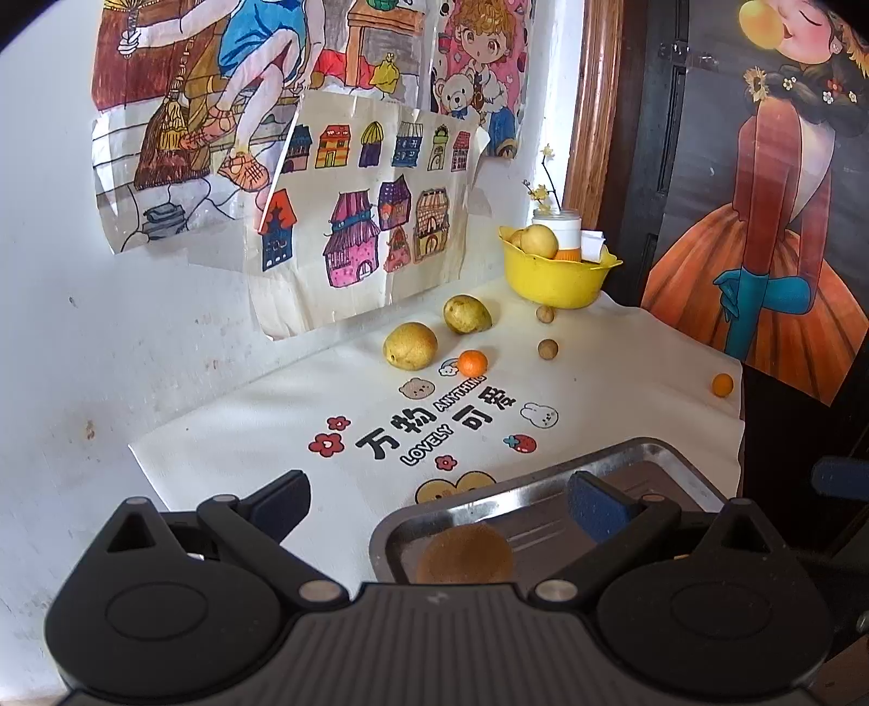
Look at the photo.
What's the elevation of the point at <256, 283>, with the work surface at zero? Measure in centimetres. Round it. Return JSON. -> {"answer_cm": 11}
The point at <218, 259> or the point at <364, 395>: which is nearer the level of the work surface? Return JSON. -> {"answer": "point at <364, 395>"}
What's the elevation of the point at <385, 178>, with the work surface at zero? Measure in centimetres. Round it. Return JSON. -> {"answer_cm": 20}
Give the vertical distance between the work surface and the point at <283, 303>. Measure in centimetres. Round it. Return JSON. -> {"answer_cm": 8}
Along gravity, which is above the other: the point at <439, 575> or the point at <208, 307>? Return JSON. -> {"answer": "point at <208, 307>"}
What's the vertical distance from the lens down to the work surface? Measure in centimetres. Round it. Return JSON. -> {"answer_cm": 25}
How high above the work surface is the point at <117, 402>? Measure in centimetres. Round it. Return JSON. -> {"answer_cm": 5}
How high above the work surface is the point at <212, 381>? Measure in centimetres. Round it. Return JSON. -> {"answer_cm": 2}
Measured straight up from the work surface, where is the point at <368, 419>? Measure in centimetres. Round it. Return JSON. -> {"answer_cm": 0}
